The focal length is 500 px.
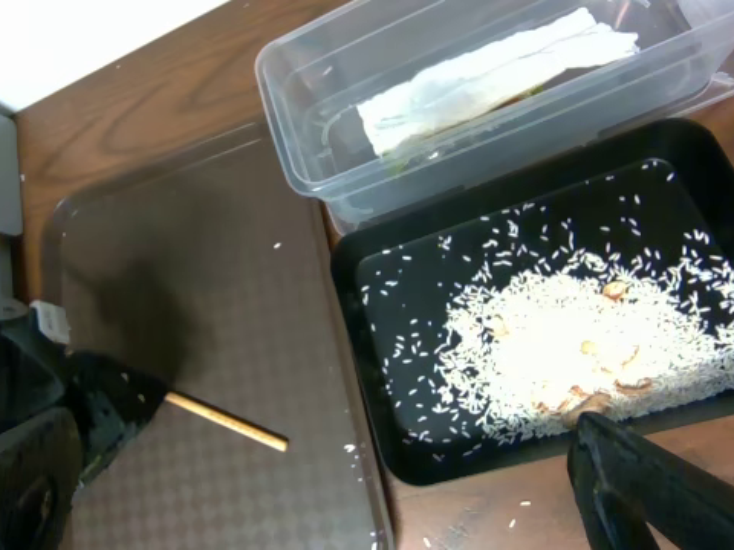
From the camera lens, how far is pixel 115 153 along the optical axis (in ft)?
1.662

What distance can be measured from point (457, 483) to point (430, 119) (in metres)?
0.279

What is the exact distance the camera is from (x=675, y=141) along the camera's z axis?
1.210 feet

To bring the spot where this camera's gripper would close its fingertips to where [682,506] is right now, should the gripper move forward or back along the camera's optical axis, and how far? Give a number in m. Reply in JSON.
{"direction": "back", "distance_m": 0.023}

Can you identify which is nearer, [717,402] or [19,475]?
[19,475]

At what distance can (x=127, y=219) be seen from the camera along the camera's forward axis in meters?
0.482

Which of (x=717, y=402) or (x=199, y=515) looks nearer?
(x=717, y=402)

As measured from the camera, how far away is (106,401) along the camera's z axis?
1.043ft

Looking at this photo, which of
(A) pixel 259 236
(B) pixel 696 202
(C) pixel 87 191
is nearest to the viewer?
(B) pixel 696 202

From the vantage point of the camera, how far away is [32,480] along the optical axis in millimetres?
76

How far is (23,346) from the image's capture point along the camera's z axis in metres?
0.249

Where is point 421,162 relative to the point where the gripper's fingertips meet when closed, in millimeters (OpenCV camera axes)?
(45, -109, 241)

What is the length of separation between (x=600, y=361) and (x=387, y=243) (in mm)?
174

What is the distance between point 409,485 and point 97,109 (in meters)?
0.504

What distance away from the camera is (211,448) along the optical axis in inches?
15.98

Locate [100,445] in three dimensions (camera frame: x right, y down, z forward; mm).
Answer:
(-178, 114, 314)

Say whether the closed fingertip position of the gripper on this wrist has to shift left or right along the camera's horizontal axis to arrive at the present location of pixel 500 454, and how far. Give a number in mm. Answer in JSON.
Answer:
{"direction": "right", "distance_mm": 102}

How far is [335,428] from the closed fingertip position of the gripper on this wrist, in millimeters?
305

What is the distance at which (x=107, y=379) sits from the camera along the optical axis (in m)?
0.332

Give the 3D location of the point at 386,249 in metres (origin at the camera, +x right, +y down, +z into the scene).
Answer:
(0.015, -0.021, 0.410)

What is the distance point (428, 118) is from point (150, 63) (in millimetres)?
330

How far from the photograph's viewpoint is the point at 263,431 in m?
0.399

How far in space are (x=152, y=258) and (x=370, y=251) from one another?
21.8cm

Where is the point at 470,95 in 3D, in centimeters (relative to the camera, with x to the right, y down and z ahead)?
(8.2, -14.5, 40.9)

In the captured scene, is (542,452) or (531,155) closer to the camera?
(542,452)

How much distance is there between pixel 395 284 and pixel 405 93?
0.163 m

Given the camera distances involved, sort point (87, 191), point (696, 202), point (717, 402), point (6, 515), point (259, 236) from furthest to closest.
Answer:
point (87, 191) → point (259, 236) → point (696, 202) → point (717, 402) → point (6, 515)
